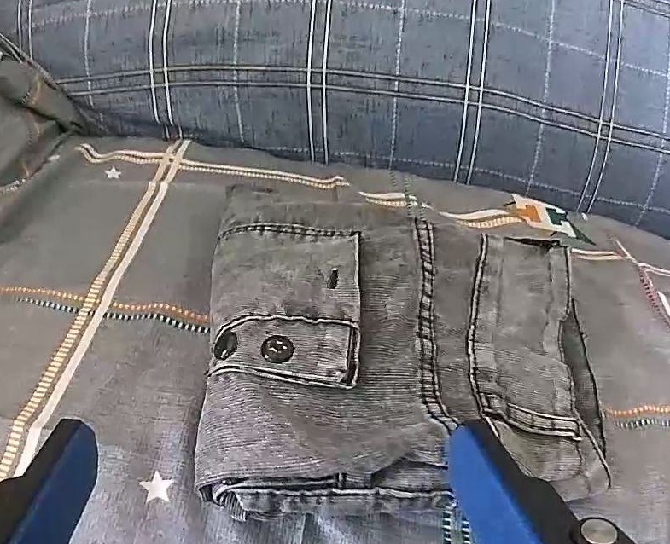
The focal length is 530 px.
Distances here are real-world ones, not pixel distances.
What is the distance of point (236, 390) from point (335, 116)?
1.115 ft

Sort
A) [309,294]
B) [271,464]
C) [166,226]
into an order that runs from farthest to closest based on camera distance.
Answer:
[166,226] > [309,294] > [271,464]

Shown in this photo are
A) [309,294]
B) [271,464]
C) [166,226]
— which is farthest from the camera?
[166,226]

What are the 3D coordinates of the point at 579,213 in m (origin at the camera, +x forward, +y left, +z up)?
(0.563, -0.286, 0.068)

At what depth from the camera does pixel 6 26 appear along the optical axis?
0.425 m

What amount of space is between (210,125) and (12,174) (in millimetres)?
199

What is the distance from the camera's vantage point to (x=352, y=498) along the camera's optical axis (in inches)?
9.24

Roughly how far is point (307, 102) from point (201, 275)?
22.1 centimetres

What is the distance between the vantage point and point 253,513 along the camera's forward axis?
0.244 m

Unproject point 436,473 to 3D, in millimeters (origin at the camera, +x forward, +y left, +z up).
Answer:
(248, -53, -100)

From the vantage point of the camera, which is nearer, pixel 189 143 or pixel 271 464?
pixel 271 464

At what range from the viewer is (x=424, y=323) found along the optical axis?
0.300m

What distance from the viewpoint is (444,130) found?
0.515 m

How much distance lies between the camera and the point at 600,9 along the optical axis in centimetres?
44.8

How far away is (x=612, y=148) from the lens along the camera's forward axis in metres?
0.516

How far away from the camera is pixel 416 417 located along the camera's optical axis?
9.96 inches

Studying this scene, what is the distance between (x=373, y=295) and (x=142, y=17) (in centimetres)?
36.1

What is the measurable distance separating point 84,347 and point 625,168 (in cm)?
56.1

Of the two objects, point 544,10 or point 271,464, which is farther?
point 544,10

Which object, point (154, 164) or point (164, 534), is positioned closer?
point (164, 534)

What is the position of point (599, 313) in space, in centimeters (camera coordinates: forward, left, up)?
(42.0, -23.3, -3.5)

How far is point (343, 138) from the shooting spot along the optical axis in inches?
20.37

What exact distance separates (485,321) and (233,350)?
0.159m
